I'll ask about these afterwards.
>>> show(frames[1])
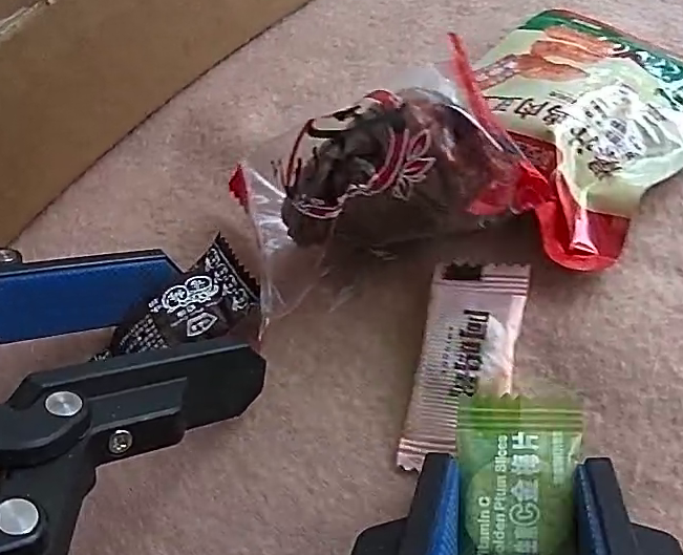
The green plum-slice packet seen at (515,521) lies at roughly 11.0 centimeters from the camera.
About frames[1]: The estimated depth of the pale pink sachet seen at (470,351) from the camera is 13.6 centimeters.
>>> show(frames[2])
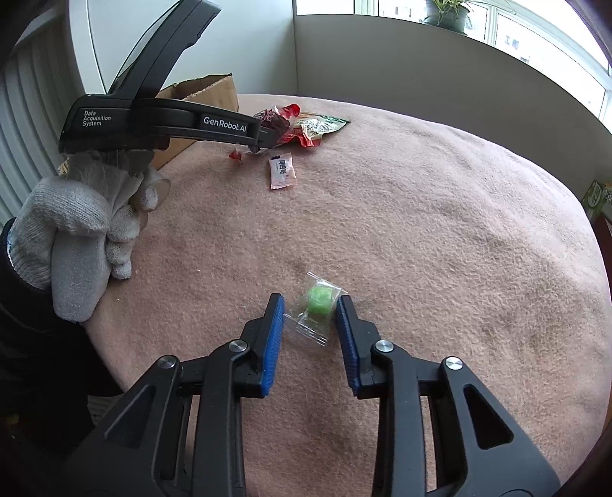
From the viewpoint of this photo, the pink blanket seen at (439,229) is 15.7 centimeters away.
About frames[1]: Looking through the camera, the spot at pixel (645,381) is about 12.4 centimeters away.
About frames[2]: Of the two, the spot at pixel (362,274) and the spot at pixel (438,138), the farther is the spot at pixel (438,138).
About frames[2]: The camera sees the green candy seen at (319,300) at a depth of 12.1 centimeters.
